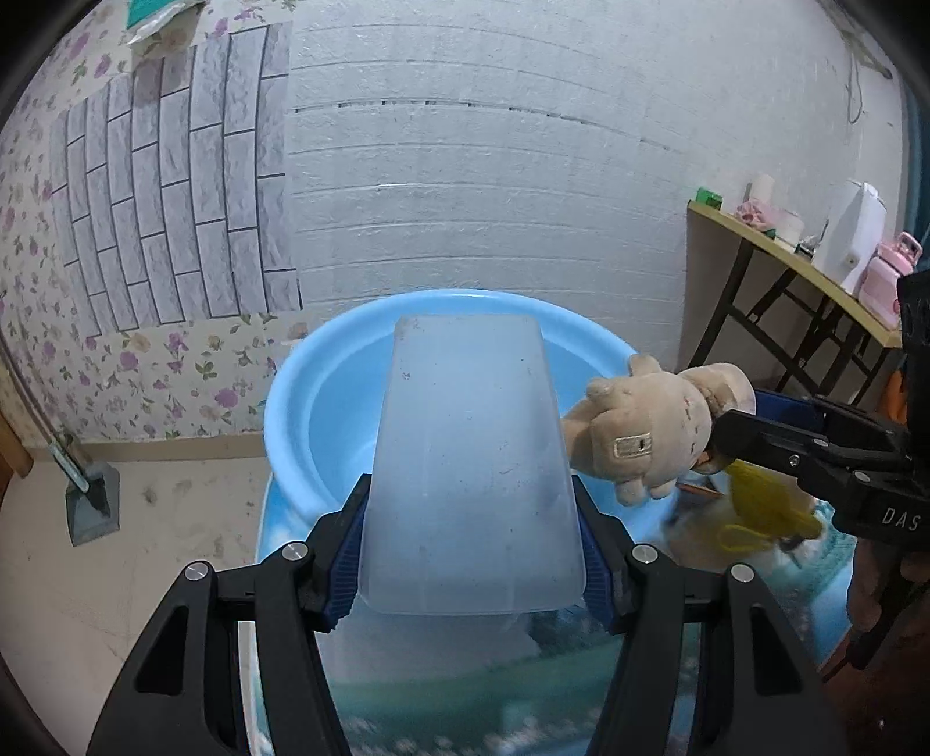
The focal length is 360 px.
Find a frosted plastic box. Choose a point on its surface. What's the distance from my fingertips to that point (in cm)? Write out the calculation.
Where the fingertips would meet: pixel (466, 481), depth ≈ 13.1 cm
Frosted plastic box: pixel (469, 515), depth ≈ 9.2 cm
Forward = object depth - fingertip depth = 9.2 - 13.1 = -3.9 cm
Right of the fingertips ≈ 0.1 cm
Down from the fingertips ≈ -0.1 cm
Straight-line distance = √(forward² + right² + down²) = √((-3.9)² + 0.1² + (-0.1)²) = 3.9 cm
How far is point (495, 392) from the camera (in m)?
0.120
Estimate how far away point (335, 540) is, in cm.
7.8
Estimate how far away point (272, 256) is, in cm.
57.2
